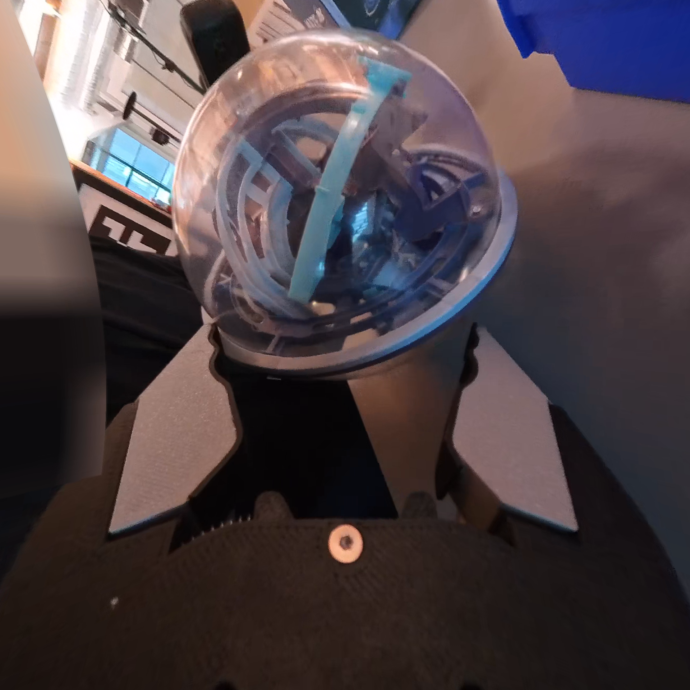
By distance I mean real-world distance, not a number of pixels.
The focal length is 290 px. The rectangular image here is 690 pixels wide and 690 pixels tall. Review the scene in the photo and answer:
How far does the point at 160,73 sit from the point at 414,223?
6771 millimetres

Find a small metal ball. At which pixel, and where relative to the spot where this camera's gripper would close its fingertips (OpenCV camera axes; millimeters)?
[323,307], offset (-7, 1, -50)

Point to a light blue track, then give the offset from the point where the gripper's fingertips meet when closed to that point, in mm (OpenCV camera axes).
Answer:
(328, 194), offset (-5, -35, -59)

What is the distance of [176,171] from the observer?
117 mm

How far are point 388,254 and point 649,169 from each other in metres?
0.135

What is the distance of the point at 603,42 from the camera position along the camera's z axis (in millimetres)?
132

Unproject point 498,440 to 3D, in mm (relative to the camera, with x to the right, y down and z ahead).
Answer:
(39, 24, 73)

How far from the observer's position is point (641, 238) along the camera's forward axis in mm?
124

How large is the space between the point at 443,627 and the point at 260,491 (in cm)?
25.6

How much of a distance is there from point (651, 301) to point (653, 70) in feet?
0.340

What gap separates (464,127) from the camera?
0.105m

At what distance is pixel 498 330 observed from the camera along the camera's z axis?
0.514ft

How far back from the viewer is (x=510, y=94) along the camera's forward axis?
0.213 m

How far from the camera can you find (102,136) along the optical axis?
189.77 inches

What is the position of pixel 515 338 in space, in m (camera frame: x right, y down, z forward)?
(0.088, -0.003, 0.148)

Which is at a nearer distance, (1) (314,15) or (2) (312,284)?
(2) (312,284)

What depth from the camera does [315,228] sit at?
0.309 ft

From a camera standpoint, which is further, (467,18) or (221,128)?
(467,18)

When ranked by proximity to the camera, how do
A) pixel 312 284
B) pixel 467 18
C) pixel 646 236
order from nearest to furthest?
1. pixel 312 284
2. pixel 646 236
3. pixel 467 18
